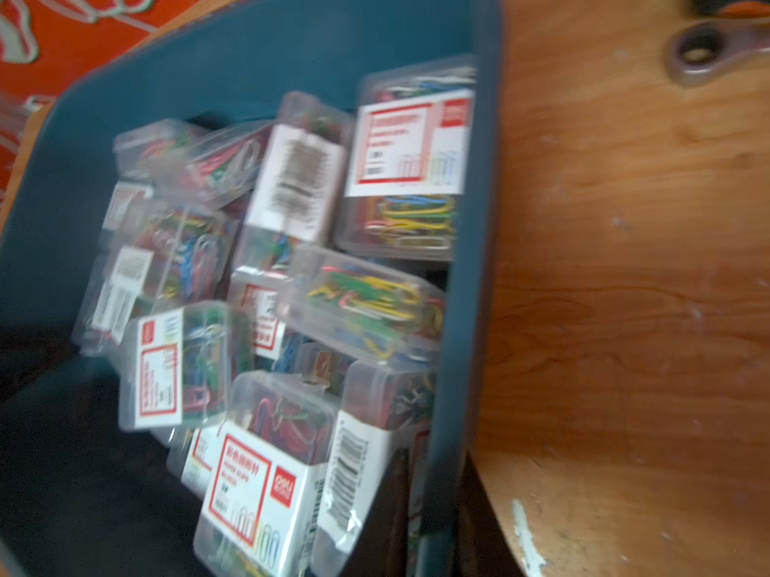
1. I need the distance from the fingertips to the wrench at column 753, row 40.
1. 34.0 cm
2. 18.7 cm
2
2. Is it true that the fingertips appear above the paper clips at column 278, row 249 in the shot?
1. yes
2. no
2
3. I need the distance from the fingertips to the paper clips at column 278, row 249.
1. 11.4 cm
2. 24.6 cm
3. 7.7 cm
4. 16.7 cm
1
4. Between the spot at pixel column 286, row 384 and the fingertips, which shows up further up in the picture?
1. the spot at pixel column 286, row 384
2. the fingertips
1
